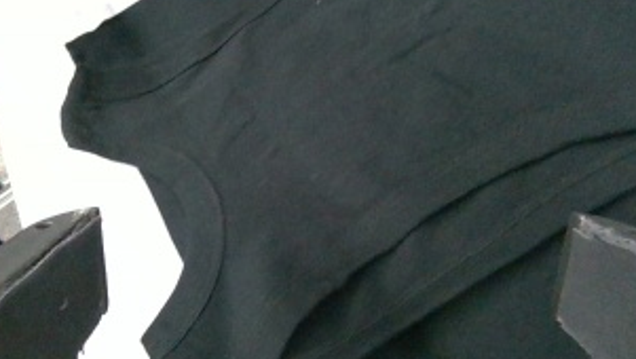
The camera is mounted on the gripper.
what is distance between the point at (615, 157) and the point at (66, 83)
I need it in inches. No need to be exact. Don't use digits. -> twelve inches
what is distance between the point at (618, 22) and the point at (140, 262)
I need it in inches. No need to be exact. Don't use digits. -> nine inches
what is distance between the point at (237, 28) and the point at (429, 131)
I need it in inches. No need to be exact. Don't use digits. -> five inches
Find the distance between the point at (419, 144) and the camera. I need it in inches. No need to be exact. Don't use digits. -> seven inches
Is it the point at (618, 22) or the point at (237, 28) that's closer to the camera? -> the point at (618, 22)
